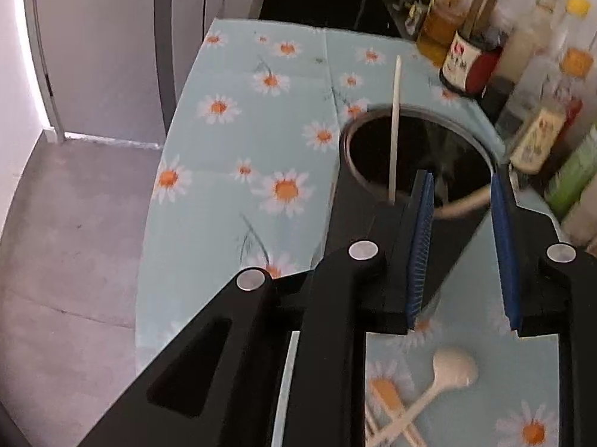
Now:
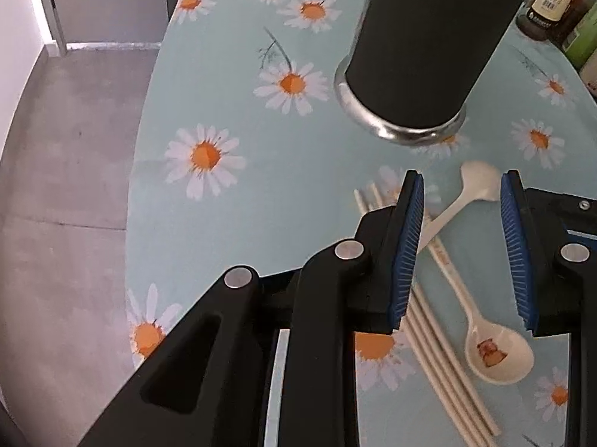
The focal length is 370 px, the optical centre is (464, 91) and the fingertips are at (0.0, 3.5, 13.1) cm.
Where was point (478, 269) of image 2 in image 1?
[450, 445]
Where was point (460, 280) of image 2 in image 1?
out of view
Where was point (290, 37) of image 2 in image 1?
[265, 224]
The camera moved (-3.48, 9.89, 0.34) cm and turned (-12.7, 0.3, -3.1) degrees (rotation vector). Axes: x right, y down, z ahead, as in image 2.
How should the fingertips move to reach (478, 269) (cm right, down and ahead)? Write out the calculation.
In image 1: (450, 445)
Lens distortion: too large to triangulate
Estimated depth ≈ 23.7 cm
Right of the camera ≈ 0.9 cm
Down from the camera ≈ 12.4 cm
From the fingertips = (right, down, depth) - fingertips = (0.9, 12.4, 23.7) - (0.0, 3.5, 13.1) = (0.9, 8.9, 10.6) cm
Between the fingers? no
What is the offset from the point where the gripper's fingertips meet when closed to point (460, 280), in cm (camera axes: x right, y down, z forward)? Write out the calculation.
In image 1: out of view, so can't triangulate
Estimated depth ≈ 21.8 cm
Right of the camera ≈ -0.3 cm
Down from the camera ≈ 12.3 cm
From the fingertips = (right, down, depth) - fingertips = (-0.3, 12.3, 21.8) - (0.0, 3.5, 13.1) = (-0.3, 8.8, 8.7) cm
Between the fingers? no
